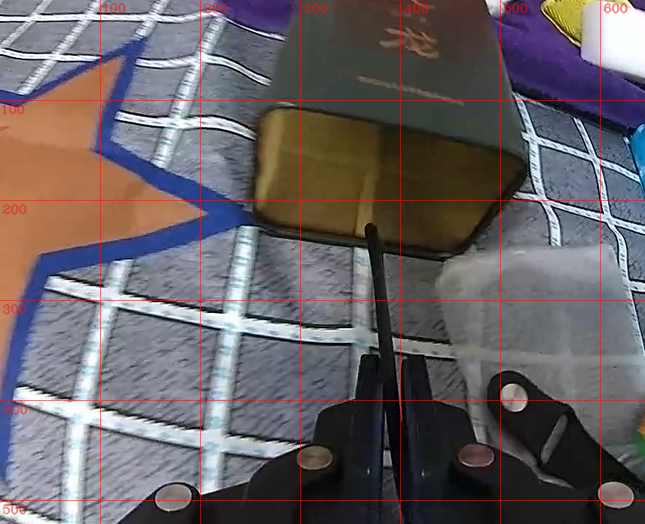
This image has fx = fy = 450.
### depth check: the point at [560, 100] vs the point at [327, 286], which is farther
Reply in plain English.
I'd go with the point at [560, 100].

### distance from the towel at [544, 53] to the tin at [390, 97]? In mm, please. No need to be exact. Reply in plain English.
About 147mm apart.

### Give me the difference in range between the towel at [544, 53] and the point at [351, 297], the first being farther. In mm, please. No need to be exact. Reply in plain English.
46mm, approximately.

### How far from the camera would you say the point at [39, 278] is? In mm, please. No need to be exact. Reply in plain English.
Estimated at 137mm.

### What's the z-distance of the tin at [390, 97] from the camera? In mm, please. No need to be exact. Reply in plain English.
It's 116mm away.

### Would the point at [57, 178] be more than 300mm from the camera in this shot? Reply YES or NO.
NO

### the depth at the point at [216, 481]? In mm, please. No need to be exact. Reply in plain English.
Somewhere near 119mm.

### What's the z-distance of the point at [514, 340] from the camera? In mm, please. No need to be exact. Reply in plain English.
About 156mm.

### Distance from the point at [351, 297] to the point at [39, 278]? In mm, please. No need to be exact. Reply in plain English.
I'd say 113mm.

